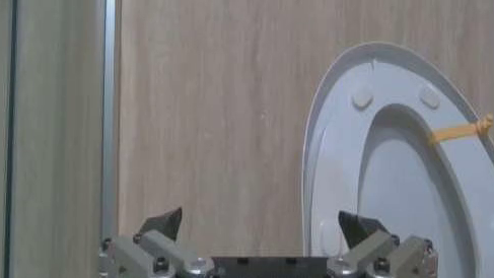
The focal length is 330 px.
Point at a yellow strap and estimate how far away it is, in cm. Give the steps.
Position in the image: (481, 127)
Opposite edges: (430, 141), (493, 122)
Size in the image = sqrt((493 - 430)**2 + (141 - 122)**2) = 66 px
True size ~ 10.8 cm
Distance = focal length * true size / size in the image = 330 * 10.8 / 66 = 54.0 cm
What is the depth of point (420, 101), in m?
0.598
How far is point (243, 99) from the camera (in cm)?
83.1
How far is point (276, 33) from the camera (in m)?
0.863
